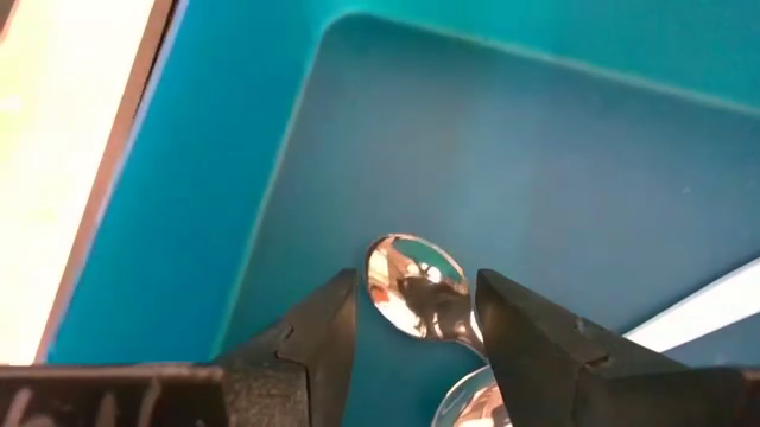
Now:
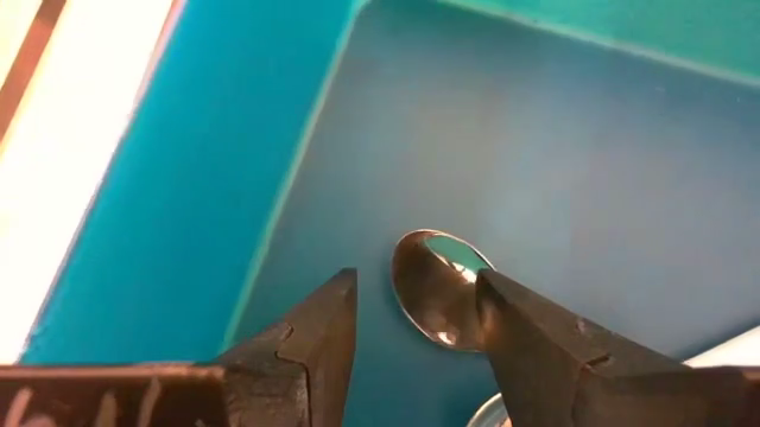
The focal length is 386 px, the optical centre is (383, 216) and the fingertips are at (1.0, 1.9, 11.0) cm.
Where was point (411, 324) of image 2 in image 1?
[384, 319]
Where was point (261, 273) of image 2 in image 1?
[247, 275]
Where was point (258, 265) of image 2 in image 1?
[244, 267]
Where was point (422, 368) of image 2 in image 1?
[398, 360]
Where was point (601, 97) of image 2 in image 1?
[545, 107]
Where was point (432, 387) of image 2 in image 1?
[408, 376]
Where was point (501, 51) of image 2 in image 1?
[456, 68]
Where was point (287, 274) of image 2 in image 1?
[272, 276]
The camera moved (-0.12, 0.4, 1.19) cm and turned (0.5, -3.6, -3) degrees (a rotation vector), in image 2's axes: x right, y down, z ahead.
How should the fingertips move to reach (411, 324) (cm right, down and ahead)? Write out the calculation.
Match in image 1: (384, 319)
Lens distortion: small
Without the rotation = (384, 319) rotated by (-0.5, 3.6, 3) degrees = (403, 323)
Disparity in x = 403 − 411 = -8 px, too small to triangulate
Estimated depth ≈ 12.1 cm
Right of the camera = (x − centre x) × depth / focal length = (411 − 383) × 12.1 / 386 = 0.9 cm
Down from the camera = (y − centre y) × depth / focal length = (324 − 216) × 12.1 / 386 = 3.4 cm
Offset = (right, down, depth) − fingertips = (0.9, 3.4, 12.1) − (1.0, 1.9, 11.0) = (-0.1, 1.5, 1.1) cm
Would closing now pinch that exact spot? maybe
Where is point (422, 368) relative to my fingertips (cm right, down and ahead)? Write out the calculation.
Match in image 1: (398, 360)
Lens distortion: small
Without the rotation = (398, 360) rotated by (-0.5, 3.6, 3) degrees = (415, 366)
Disparity in x = 415 − 422 = -7 px, too small to triangulate
Estimated depth ≈ 11.9 cm
Right of the camera = (x − centre x) × depth / focal length = (422 − 383) × 11.9 / 386 = 1.2 cm
Down from the camera = (y − centre y) × depth / focal length = (368 − 216) × 11.9 / 386 = 4.7 cm
Offset = (right, down, depth) − fingertips = (1.2, 4.7, 11.9) − (1.0, 1.9, 11.0) = (0.2, 2.8, 0.9) cm
Would closing now pinch that exact spot? no
